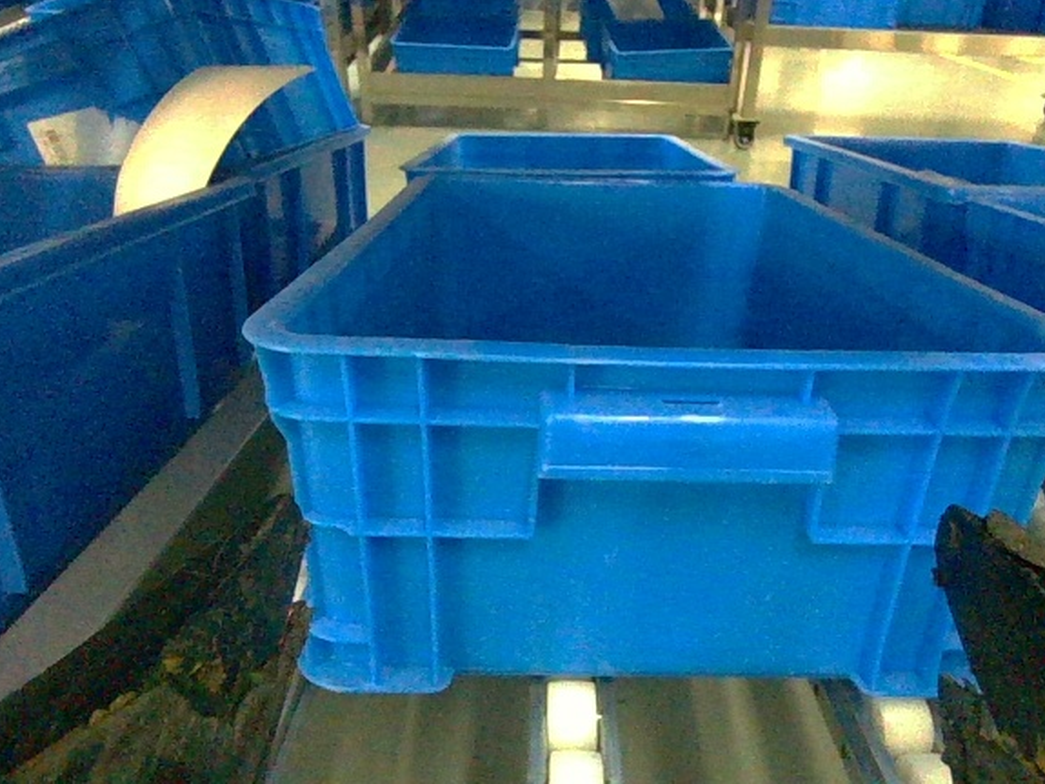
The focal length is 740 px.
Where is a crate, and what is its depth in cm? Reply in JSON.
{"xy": [518, 155], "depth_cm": 104.0}
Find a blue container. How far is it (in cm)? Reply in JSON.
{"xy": [611, 430], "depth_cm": 24.8}
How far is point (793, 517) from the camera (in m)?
0.283
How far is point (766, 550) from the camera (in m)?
0.290
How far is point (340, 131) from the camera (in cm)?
90.7
